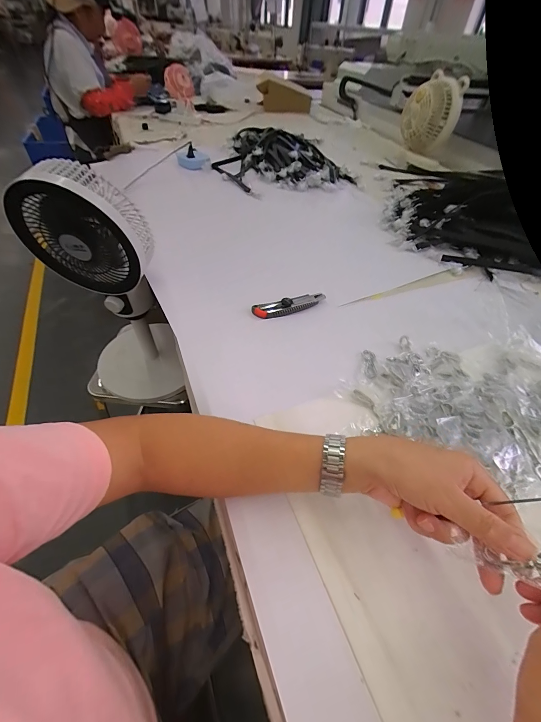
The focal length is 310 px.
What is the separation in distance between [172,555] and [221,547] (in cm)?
6.9

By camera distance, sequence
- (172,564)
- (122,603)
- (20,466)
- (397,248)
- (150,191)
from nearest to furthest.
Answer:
(20,466)
(122,603)
(172,564)
(397,248)
(150,191)

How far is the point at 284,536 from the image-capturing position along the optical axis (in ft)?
1.092

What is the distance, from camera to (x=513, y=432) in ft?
1.362

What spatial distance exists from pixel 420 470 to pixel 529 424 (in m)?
0.264

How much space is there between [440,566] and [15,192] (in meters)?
0.754

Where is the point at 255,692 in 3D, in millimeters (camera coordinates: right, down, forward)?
(-42, 905, 840)

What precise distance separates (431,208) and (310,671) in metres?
0.966

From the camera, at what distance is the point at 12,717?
159 millimetres

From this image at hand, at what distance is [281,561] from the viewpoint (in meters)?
0.323

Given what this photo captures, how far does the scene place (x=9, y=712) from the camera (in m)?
0.159

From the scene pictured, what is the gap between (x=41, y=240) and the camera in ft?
1.771

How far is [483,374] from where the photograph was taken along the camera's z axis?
1.654 ft

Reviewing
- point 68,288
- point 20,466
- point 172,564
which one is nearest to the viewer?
point 20,466

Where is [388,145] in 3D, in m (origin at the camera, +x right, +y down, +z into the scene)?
(0.550, -1.005, 1.436)

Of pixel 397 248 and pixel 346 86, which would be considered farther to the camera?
pixel 346 86

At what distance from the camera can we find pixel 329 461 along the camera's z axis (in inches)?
11.64

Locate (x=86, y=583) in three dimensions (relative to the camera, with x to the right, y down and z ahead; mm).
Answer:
(-233, 282, 389)

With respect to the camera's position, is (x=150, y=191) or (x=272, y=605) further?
(x=150, y=191)

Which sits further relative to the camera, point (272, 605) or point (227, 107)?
point (227, 107)

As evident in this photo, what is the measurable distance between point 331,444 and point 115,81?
2028 mm

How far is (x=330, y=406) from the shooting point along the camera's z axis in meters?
0.452
